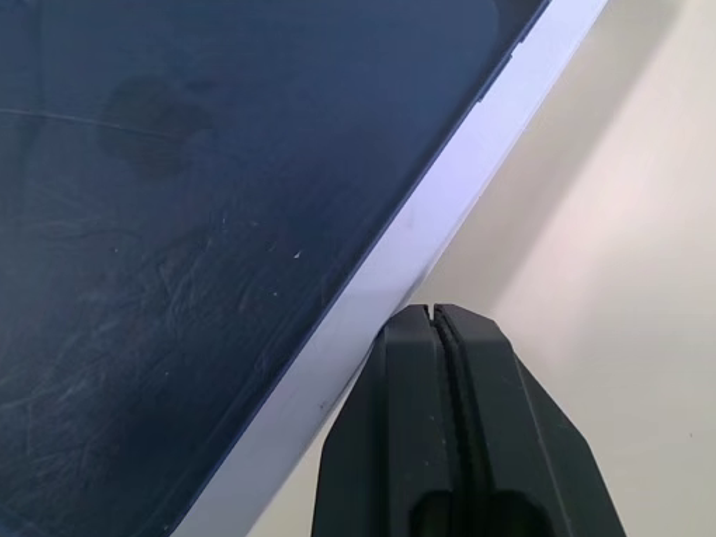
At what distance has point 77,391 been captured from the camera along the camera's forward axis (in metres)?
0.088

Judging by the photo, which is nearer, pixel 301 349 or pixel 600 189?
pixel 301 349

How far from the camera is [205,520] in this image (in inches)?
3.26

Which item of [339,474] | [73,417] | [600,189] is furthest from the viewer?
[600,189]

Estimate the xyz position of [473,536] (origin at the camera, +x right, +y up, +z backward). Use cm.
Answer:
(1.3, -3.0, -6.1)

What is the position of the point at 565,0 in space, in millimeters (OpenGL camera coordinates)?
(40, 52, -107)

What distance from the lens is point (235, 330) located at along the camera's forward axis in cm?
9.1

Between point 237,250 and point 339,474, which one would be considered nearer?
point 339,474

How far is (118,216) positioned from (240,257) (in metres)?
0.022

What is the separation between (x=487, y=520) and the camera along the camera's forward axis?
0.059 meters

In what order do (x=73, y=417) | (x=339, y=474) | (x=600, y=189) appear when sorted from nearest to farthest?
(x=339, y=474), (x=73, y=417), (x=600, y=189)

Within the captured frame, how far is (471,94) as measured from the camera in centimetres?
10.2

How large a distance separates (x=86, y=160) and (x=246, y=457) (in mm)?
58

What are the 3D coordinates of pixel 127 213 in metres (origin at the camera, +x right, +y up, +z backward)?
(-0.039, 0.009, -0.096)

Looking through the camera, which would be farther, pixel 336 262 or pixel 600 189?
pixel 600 189

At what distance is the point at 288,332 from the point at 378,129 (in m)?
0.040

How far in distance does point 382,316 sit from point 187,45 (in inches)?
2.46

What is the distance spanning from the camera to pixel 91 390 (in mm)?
88

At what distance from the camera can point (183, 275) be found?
94mm

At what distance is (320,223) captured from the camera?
9.6 cm

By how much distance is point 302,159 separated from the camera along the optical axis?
0.326ft

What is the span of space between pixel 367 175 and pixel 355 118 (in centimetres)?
1.1
